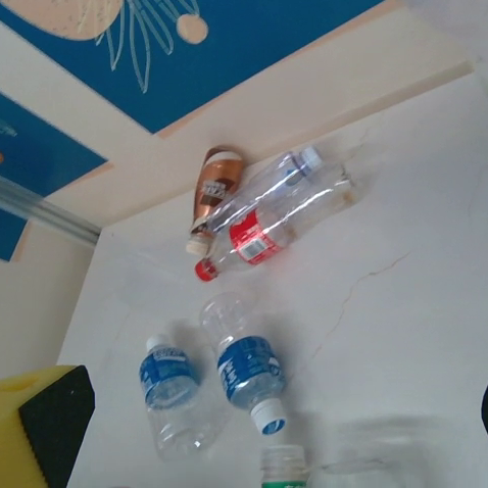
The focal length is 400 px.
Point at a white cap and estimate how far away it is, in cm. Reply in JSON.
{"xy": [269, 417], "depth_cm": 37.7}
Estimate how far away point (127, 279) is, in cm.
73.3
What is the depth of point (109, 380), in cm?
63.3
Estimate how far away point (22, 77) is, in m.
0.54
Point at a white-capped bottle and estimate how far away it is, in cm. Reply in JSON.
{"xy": [250, 373], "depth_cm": 39.1}
